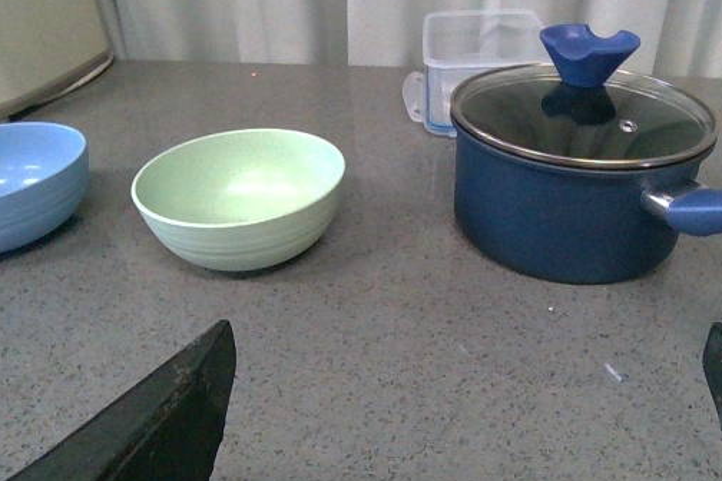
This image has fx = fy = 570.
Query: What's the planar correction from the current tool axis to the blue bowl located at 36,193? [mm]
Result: The sideways and vertical offset from the gripper's axis to the blue bowl located at 36,193 is 249mm to the left and 103mm down.
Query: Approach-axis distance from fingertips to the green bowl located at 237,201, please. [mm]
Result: Approximately 293mm.
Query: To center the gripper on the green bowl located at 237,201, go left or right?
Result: My answer: left.
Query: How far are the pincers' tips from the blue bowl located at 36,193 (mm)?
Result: About 361mm.
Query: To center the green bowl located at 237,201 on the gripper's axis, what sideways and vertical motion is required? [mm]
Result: Move the gripper 139mm to the left and 137mm down.
